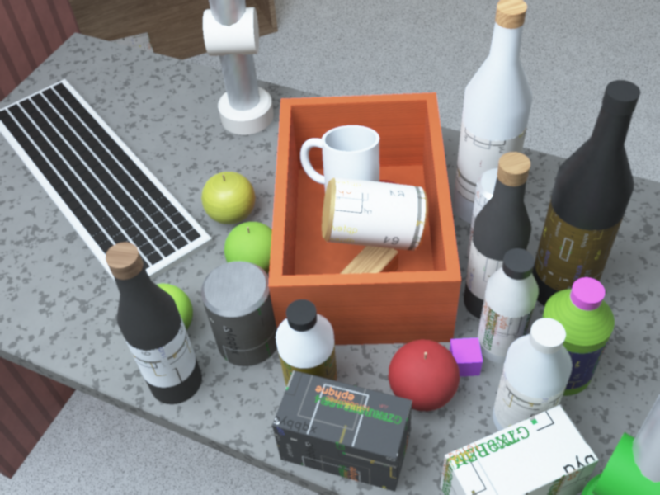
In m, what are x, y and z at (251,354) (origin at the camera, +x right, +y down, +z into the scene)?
(-0.088, 0.119, 0.846)

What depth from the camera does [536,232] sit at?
0.97m

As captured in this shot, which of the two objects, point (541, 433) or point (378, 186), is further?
point (378, 186)

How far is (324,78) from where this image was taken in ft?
7.40

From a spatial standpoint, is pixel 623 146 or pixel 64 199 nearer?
pixel 623 146

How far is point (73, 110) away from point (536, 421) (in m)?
0.82

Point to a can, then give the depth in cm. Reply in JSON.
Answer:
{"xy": [374, 214], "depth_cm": 83.2}

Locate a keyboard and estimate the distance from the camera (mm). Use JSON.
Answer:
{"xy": [99, 180], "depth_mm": 1055}

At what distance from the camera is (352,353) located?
874mm

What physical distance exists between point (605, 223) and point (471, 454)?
10.61 inches

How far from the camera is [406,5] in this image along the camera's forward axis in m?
2.47

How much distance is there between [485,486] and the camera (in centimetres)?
68.7

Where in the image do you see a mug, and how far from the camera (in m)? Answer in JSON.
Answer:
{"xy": [345, 161], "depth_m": 0.860}

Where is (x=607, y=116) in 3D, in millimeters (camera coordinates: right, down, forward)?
(255, -120, 694)

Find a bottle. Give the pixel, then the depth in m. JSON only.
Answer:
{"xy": [153, 328], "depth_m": 0.735}

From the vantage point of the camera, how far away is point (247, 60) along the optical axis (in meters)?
1.04

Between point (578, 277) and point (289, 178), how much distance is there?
1.169ft

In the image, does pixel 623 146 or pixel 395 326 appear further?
pixel 395 326

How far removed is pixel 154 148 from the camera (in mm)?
1109

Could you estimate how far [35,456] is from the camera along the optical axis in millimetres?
1543

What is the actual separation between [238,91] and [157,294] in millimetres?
434
